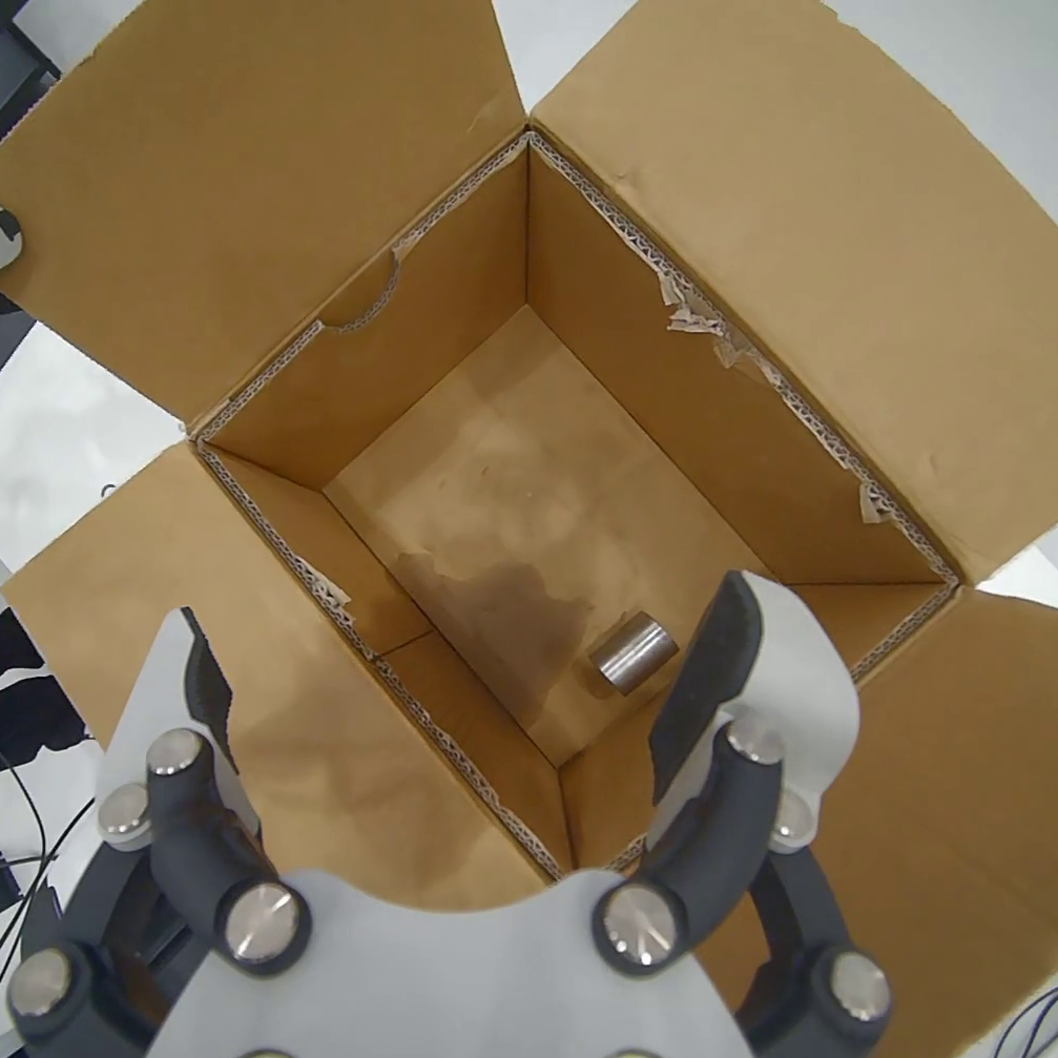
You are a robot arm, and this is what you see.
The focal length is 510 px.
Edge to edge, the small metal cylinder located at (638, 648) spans 5.2 cm.
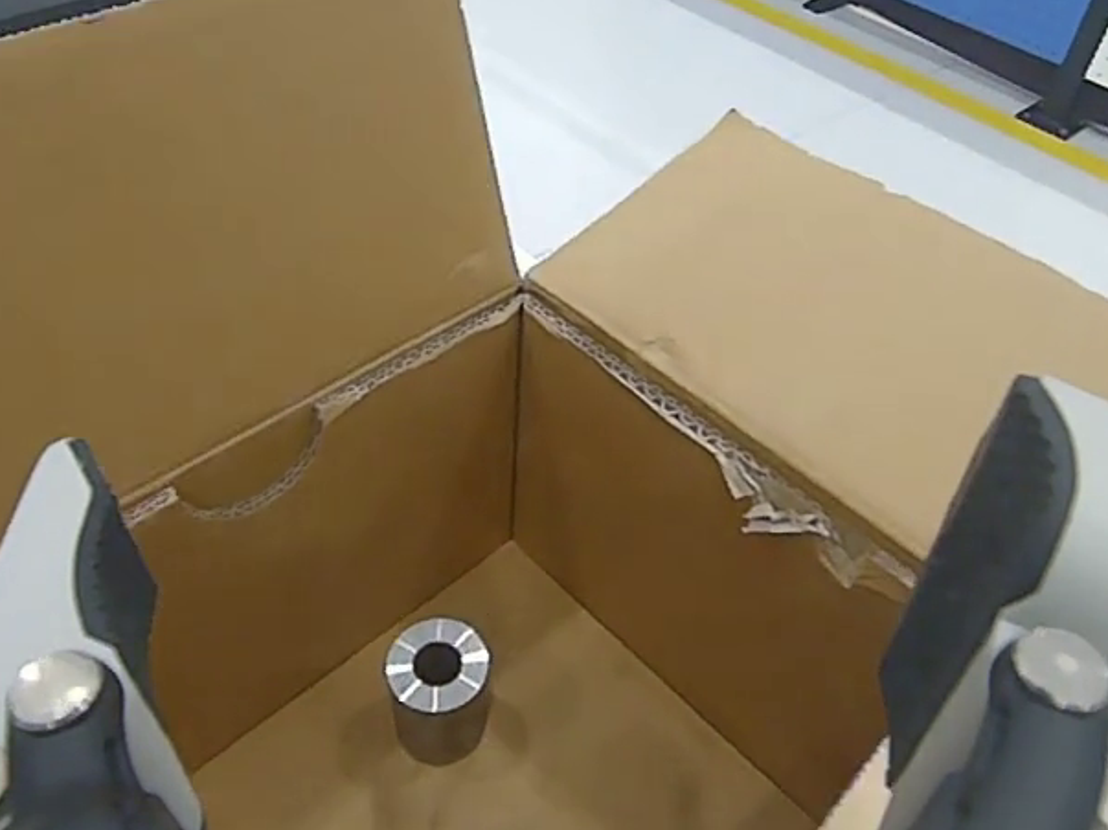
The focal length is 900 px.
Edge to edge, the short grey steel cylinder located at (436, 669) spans 3.8 cm.
